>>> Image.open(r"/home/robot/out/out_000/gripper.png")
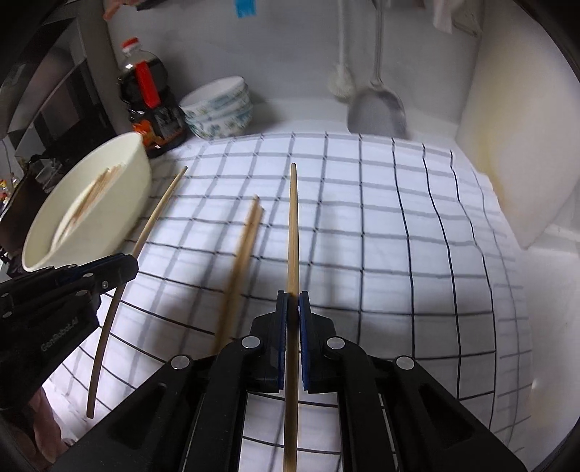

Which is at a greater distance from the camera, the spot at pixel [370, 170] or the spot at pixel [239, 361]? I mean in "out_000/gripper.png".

The spot at pixel [370, 170]

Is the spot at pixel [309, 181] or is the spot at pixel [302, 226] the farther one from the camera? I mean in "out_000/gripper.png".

The spot at pixel [309, 181]

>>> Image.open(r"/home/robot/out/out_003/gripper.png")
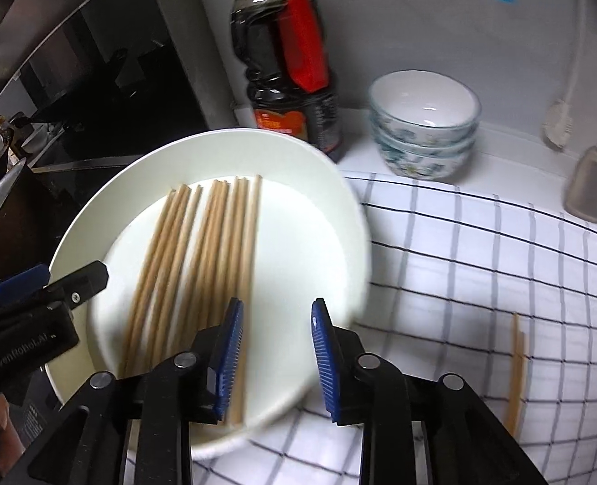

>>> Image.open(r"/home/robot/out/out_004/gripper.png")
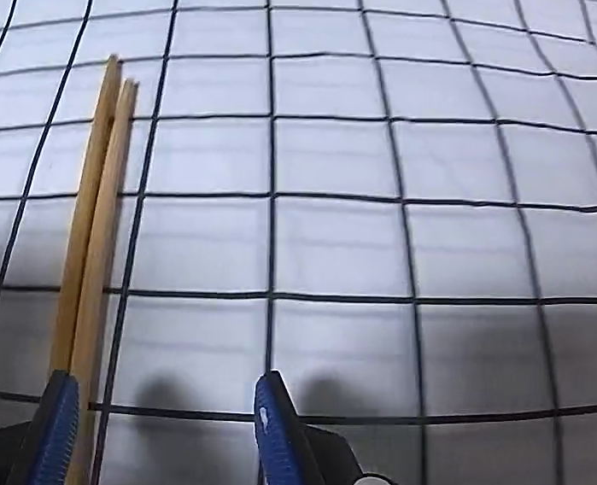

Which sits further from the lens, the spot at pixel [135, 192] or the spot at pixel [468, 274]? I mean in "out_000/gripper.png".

The spot at pixel [135, 192]

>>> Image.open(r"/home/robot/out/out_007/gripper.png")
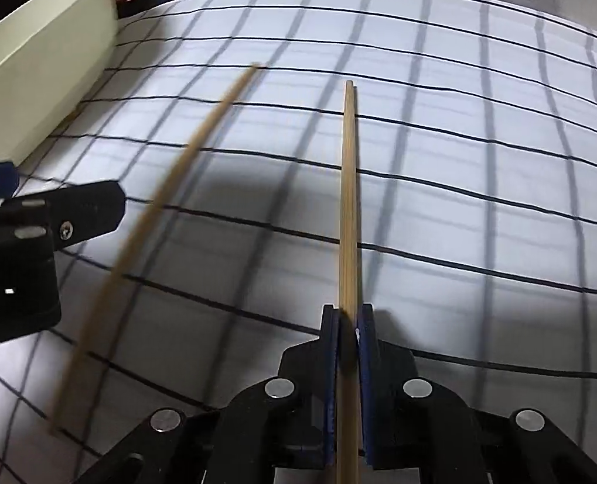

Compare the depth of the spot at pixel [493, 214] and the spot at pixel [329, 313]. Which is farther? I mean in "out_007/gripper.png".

The spot at pixel [493, 214]

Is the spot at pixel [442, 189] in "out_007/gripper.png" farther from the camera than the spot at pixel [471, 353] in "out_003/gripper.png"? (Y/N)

N

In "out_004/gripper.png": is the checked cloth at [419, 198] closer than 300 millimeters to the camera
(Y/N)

Y

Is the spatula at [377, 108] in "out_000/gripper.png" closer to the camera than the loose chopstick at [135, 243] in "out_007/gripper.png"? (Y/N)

N

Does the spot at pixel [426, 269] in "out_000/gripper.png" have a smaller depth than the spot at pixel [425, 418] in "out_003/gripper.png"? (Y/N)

N

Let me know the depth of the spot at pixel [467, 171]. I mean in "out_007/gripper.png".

160 millimeters

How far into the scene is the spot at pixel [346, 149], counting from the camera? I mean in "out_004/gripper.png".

202 millimeters

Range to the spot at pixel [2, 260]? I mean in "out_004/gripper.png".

169 millimeters

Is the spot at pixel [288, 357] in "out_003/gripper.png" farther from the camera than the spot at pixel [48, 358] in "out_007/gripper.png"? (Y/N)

Y

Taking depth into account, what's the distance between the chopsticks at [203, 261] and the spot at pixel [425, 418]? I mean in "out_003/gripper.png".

221 millimeters

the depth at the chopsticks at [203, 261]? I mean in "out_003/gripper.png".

243 millimeters

